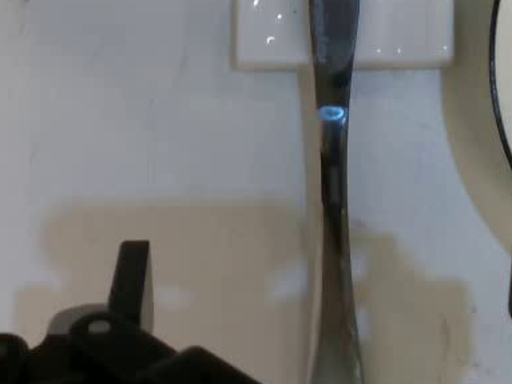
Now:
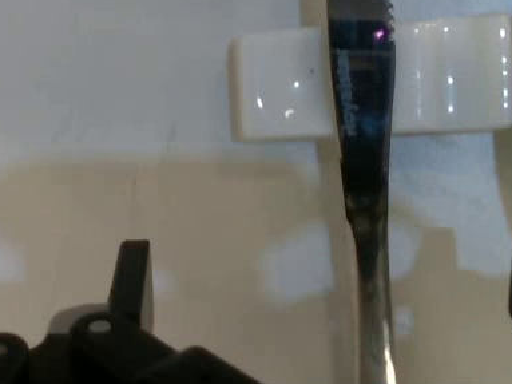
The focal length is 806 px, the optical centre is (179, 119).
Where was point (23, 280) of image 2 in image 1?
[57, 174]
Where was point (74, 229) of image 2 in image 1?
[100, 135]
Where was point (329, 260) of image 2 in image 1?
[302, 168]
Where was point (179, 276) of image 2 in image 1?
[181, 176]
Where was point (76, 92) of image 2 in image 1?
[108, 27]
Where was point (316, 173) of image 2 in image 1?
[296, 98]
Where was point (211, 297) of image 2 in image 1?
[206, 194]
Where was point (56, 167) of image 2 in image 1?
[89, 86]
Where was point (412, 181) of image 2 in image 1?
[373, 107]
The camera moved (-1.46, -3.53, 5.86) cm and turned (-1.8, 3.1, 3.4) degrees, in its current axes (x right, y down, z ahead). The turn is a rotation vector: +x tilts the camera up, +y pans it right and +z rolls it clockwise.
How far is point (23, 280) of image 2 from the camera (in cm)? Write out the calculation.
In image 1: (57, 174)
Lens distortion: small
Corrected for the turn = (57, 174) rotated by (1.8, -3.1, -3.4) degrees = (15, 158)
Parallax in y = 158 - 280 = -122 px
Pixels from centre = 158 - 119 = 39 px
Depth = (focal length * move down - pixels from centre * move ahead) / parallax = (806 * (-3.53) - 39 * 5.86) / (-122) = (-2845.18 - 228.54) / (-122) = -3073.72 / (-122) = 25.2 cm
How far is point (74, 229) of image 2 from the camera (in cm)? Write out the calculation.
In image 1: (100, 135)
Lens distortion: small
Corrected for the turn = (100, 135) rotated by (1.8, -3.1, -3.4) degrees = (56, 116)
Parallax in y = 116 - 229 = -113 px
Pixels from centre = 116 - 119 = -3 px
Depth = (focal length * move down - pixels from centre * move ahead) / parallax = (806 * (-3.53) - (-3) * 5.86) / (-113) = (-2845.18 - (-17.58)) / (-113) = -2827.6 / (-113) = 25.0 cm
